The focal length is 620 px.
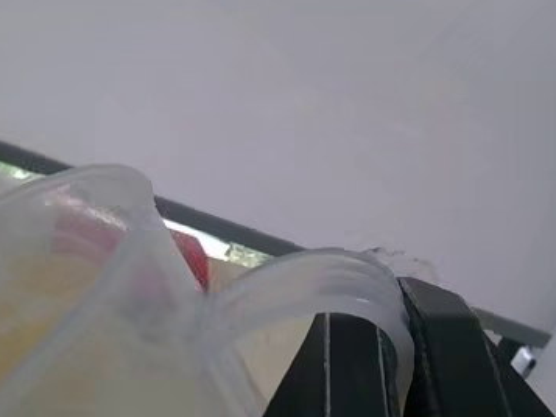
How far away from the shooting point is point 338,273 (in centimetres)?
9.1

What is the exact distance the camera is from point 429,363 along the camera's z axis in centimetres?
7.2

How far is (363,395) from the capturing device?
6.5 cm

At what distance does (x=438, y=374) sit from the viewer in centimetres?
6.9

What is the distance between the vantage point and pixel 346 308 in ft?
0.270
